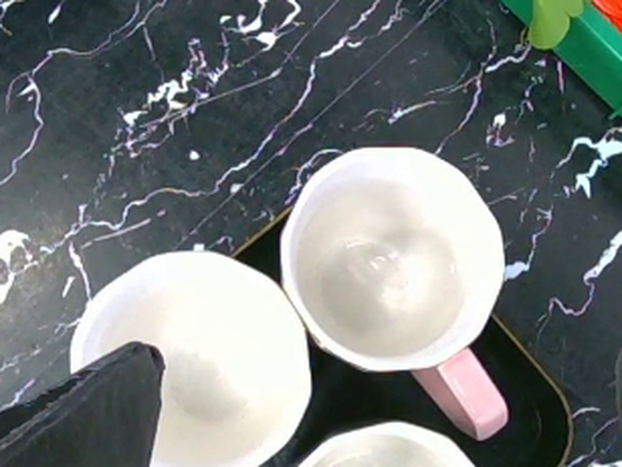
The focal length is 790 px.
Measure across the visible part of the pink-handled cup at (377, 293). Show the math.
Actual size ≈ 7.7 cm
Opposite edges: (288, 295), (498, 292)
Size in pixels = sqrt((498 - 288)^2 + (295 - 292)^2) = 210 px
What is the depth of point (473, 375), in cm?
30.0
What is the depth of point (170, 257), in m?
0.28
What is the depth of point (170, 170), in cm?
40.0
